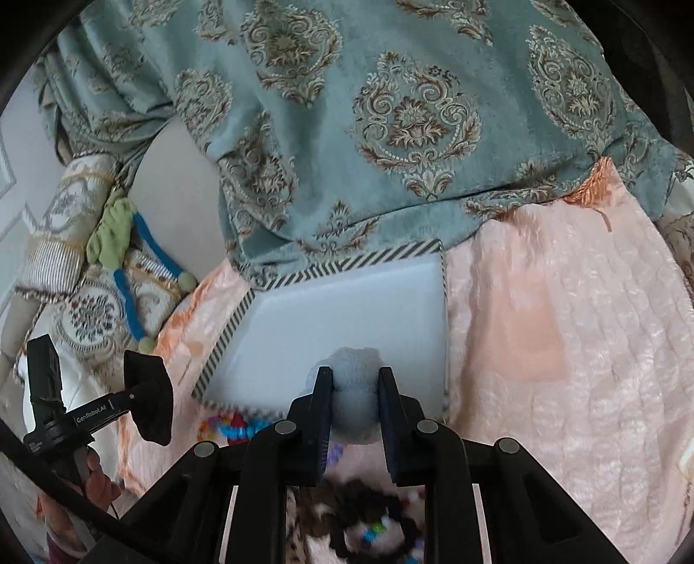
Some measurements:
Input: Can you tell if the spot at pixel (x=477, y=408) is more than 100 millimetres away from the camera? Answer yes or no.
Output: yes
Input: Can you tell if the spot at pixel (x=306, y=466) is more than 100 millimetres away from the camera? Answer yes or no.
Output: no
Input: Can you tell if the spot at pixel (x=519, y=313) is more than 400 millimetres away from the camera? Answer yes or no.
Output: no
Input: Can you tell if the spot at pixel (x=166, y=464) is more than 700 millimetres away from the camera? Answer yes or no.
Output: no
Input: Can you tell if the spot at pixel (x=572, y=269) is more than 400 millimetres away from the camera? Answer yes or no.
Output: no
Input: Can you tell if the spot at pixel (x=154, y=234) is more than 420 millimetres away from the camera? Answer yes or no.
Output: yes
